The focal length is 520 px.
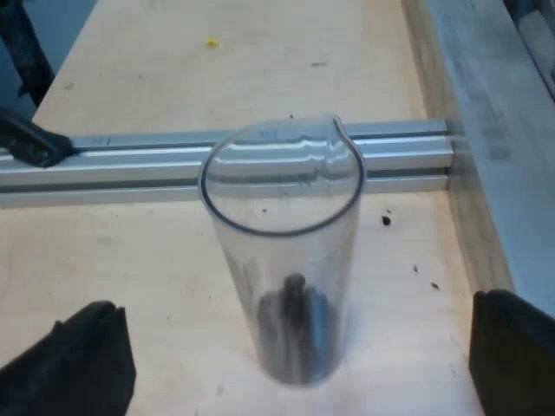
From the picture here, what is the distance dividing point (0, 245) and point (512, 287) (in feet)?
0.876

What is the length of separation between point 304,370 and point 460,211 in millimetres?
121

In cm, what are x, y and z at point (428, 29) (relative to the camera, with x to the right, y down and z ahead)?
(9.4, -12.5, 34.7)

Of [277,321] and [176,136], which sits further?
[176,136]

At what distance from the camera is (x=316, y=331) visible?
200 millimetres

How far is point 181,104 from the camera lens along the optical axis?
0.377 metres

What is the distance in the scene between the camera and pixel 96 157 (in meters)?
0.304

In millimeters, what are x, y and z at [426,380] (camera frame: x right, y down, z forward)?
(62, 70, 231)

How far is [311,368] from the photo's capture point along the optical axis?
0.731ft

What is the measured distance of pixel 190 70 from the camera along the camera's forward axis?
1.330 ft

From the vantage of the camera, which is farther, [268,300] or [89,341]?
[268,300]

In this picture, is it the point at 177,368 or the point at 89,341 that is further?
the point at 177,368

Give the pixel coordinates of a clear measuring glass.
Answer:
[286, 261]

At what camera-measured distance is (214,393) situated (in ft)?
0.767

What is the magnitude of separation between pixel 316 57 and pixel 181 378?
268 mm

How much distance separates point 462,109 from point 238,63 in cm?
19.4

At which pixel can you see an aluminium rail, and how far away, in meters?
(113, 160), 0.300 meters

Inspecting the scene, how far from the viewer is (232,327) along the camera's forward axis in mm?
255

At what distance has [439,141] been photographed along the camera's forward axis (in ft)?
0.958
